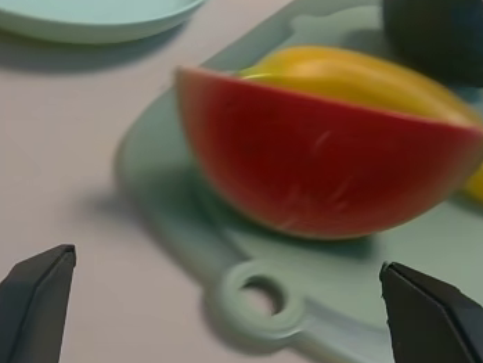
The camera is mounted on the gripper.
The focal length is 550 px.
1. A hand reaching in from which edge of the photo is less likely to knock the banana, left or right?
left
2. Suppose a robot must pull the banana, not push it, so it ends up further off-centre in the image. Which side of the banana should the gripper hold, left or right?
right
3. When a scanner sweeps this picture from top to bottom, does it reach the banana later than the watermelon wedge?
no
